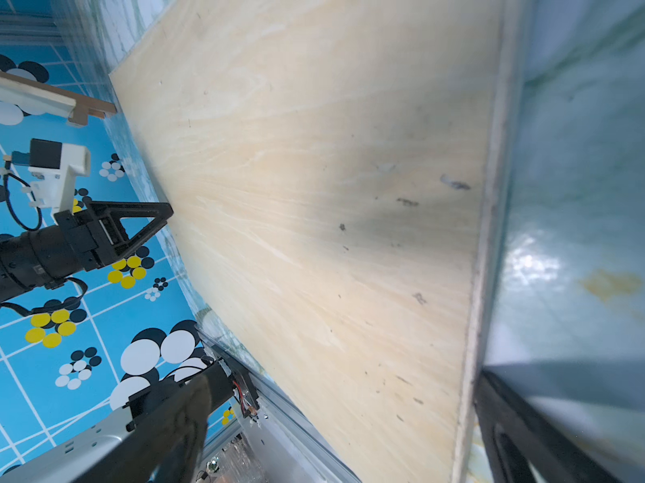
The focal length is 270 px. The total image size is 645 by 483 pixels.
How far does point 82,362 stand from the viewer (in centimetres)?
61.6

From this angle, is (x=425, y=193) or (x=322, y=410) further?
(x=322, y=410)

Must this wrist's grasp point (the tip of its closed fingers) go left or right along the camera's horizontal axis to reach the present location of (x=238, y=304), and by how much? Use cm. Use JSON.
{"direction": "left", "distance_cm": 9.0}

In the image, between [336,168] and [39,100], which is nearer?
[336,168]

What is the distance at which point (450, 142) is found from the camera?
66mm

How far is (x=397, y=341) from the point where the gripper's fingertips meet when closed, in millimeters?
32

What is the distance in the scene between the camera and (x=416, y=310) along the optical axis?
0.315 feet

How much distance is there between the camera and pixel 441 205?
0.242 ft

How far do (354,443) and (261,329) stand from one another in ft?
0.379

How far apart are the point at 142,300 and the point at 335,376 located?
67.6cm

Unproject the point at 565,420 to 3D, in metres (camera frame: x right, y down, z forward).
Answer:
(0.067, 0.046, 0.072)

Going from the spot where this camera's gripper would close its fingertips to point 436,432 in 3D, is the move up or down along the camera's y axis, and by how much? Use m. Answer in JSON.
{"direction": "down", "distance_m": 0.025}

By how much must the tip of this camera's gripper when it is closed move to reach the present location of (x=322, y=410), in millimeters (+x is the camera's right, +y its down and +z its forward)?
(-4, 70, 110)

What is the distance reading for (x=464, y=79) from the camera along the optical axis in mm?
60

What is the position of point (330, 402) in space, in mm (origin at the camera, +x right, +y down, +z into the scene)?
(7, 104, 189)

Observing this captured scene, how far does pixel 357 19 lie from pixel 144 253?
2.475 feet

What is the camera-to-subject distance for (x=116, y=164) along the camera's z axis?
66.0cm

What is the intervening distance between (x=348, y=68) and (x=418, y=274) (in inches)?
2.57

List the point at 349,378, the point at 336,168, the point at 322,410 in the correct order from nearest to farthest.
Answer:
the point at 336,168
the point at 349,378
the point at 322,410

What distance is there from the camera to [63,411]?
0.599 metres

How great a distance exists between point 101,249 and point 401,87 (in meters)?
0.354

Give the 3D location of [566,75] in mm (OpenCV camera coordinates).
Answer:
(47, -30, 50)

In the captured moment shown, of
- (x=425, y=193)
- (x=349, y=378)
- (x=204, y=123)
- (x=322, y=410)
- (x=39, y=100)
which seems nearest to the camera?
(x=425, y=193)

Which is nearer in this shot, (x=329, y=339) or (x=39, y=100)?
(x=329, y=339)

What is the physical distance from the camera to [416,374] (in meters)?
0.108

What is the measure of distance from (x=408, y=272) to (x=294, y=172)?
6.5 cm

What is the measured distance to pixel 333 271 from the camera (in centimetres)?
12.9
